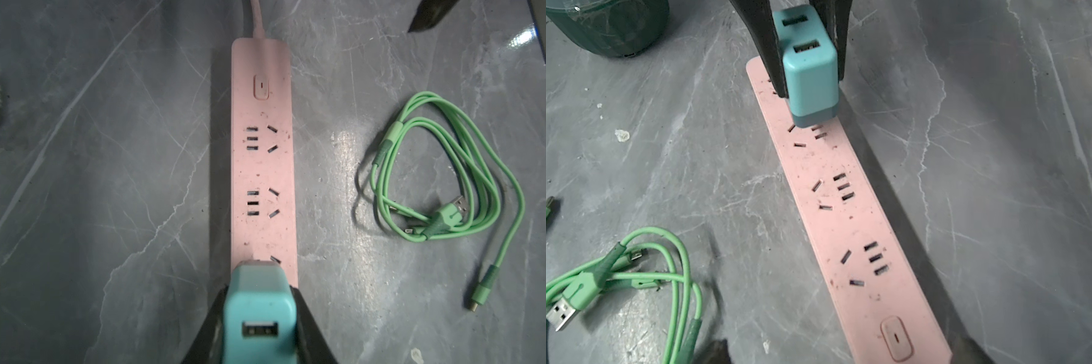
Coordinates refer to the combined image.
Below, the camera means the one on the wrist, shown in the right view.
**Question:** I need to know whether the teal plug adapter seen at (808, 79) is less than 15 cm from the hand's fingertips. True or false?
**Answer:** true

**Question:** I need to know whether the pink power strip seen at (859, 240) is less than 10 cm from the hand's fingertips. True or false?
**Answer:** true

